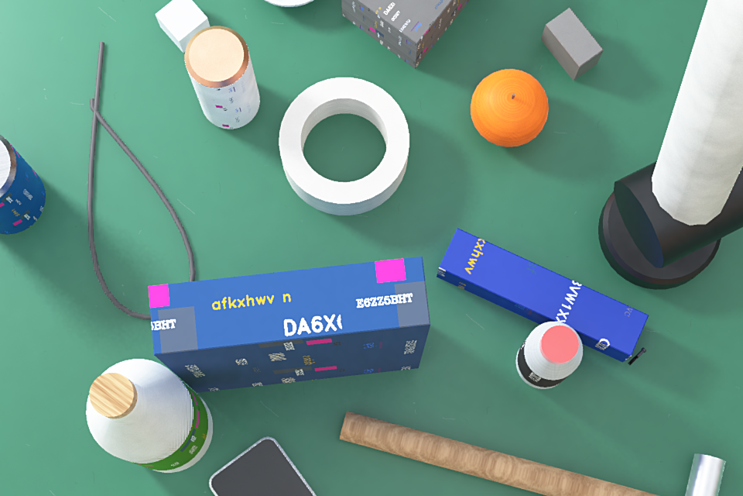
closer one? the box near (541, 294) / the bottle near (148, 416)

The bottle is closer to the camera.

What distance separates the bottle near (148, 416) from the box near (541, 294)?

0.38 m or so.

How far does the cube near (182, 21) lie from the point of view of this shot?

I'd say 1.35 m.

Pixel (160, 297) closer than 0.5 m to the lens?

No.

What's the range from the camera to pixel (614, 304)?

About 1.29 m from the camera.

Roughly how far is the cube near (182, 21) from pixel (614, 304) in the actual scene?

Looks like 0.46 m.

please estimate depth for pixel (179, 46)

Roughly 1.36 m.

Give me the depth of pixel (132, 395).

It's roughly 1.02 m from the lens.

